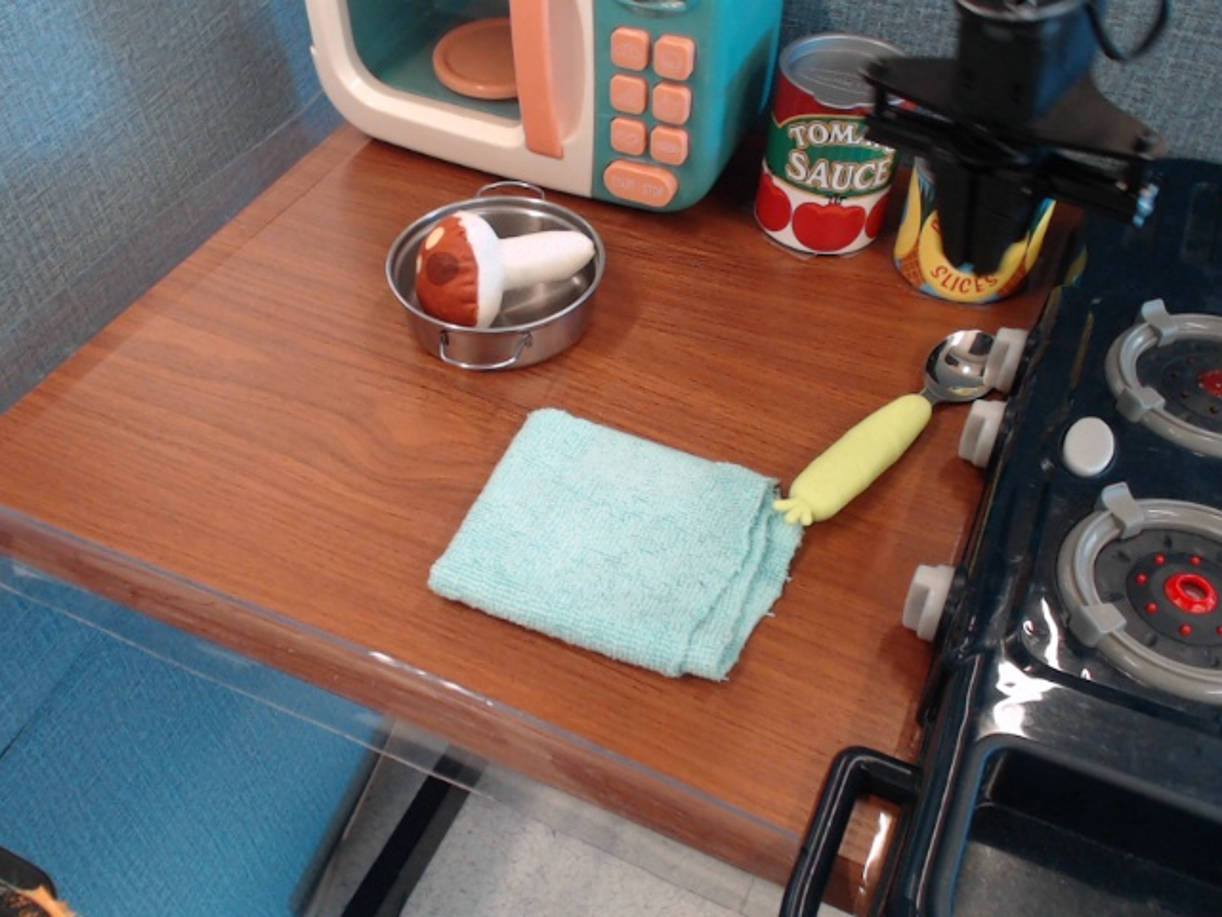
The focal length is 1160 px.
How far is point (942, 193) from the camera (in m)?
0.410
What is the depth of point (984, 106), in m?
0.377
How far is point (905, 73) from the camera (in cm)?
40.3
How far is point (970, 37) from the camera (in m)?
0.362
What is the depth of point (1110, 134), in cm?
36.7
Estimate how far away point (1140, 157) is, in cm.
35.9
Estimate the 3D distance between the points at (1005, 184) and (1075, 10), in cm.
6.2
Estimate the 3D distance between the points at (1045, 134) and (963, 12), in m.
0.050
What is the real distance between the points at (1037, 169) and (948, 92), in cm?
4.0
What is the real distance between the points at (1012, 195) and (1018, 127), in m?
0.025
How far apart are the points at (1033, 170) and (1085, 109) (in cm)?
2.4
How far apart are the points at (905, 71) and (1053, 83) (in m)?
0.053
